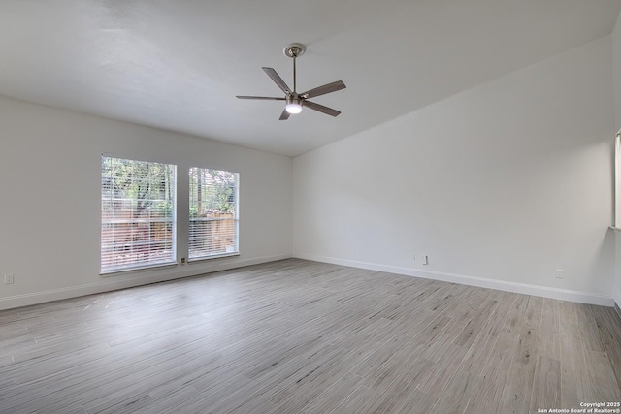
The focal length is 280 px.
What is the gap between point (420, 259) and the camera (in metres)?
5.35

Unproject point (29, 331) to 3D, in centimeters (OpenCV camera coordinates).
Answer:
(-301, 133, 302)

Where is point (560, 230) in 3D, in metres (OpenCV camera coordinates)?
(3.64, 0.34, 4.10)

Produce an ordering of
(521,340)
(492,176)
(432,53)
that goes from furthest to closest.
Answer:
(492,176), (432,53), (521,340)

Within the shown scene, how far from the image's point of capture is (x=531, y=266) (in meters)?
4.29

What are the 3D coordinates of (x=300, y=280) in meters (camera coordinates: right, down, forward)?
(-0.19, 1.35, 5.14)

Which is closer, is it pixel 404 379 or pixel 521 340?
pixel 404 379

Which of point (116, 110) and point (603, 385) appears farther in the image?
point (116, 110)

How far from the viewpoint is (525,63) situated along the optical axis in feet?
13.8

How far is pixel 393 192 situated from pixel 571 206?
268 cm

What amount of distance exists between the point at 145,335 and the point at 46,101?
3463 millimetres

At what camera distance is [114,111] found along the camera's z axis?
13.9ft

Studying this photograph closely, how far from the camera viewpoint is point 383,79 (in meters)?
4.11

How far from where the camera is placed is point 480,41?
350cm

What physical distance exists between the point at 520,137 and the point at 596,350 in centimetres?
308

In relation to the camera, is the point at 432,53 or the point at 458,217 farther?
the point at 458,217

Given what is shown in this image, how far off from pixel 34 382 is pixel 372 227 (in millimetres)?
5247

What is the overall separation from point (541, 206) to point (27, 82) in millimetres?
7077

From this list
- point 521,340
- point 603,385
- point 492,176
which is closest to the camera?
point 603,385

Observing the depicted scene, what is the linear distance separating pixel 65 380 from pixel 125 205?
10.3 feet

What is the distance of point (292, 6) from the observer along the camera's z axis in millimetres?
2609

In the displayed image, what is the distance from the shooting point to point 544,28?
135 inches

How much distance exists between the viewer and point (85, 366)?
2.35 meters
